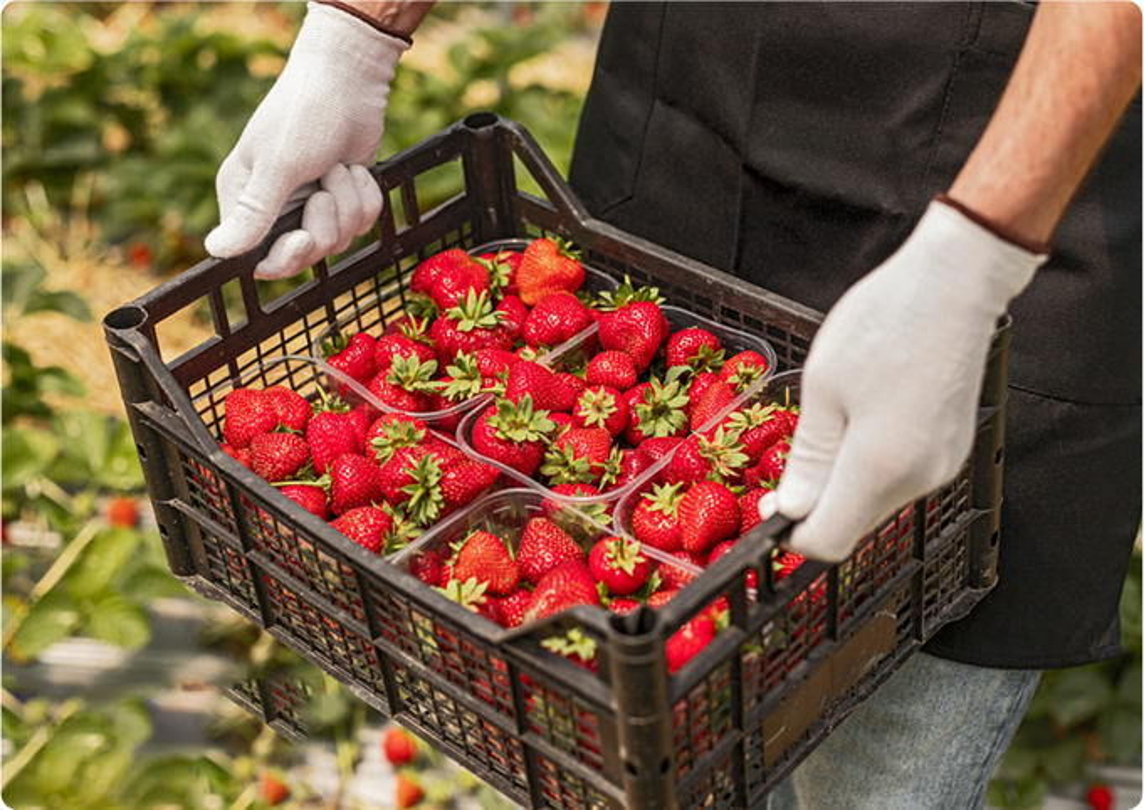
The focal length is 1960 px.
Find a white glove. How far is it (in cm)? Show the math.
Pixel: (897, 380)
Edge pixels: (803, 552), (978, 226)
Apparent span = sqrt((978 - 803)^2 + (552 - 226)^2) = 370 px
True span: about 14.6 cm
Depth = focal length * true span / apparent span = 1960 * 14.6 / 370 = 77.3 cm
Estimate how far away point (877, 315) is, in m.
0.773
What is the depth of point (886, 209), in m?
0.970
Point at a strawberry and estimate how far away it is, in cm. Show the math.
Pixel: (634, 323)
Edge pixels: (625, 279), (642, 372)
Apparent span = sqrt((642 - 625)^2 + (372 - 279)^2) = 95 px
True span: about 4.8 cm
Depth = focal length * true span / apparent span = 1960 * 4.8 / 95 = 99.0 cm
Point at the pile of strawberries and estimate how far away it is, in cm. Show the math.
Pixel: (612, 399)
Edge pixels: (481, 456), (756, 352)
Apparent span = sqrt((756 - 481)^2 + (456 - 352)^2) = 294 px
True span: about 14.7 cm
Depth = focal length * true span / apparent span = 1960 * 14.7 / 294 = 98.0 cm
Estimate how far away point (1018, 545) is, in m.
0.983
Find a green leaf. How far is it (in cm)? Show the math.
Pixel: (101, 562)
Edge pixels: (73, 595), (130, 530)
Apparent span = sqrt((130 - 73)^2 + (595 - 530)^2) = 86 px
True span: about 6.0 cm
Depth = focal length * true span / apparent span = 1960 * 6.0 / 86 = 136.7 cm
